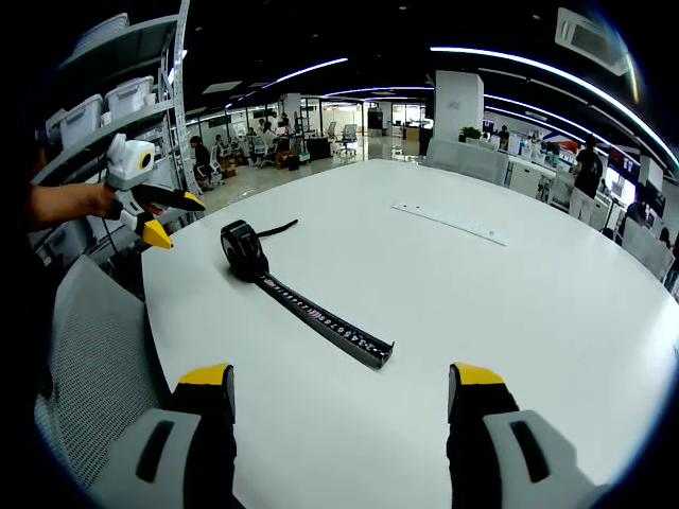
Between the surface at (260, 434) and the surface at (501, 147), the one that lies farther from the camera is the surface at (501, 147).
The surface at (488, 322) sits 9.5 inches from the camera.
From where the picture was taken, the surface at (431, 183) is about 28.6 inches away.
Along the camera's viewing axis, the surface at (268, 448) is 5.6 inches out.
As the crow flies, the surface at (501, 147) to the surface at (260, 434) is 225.5 inches.
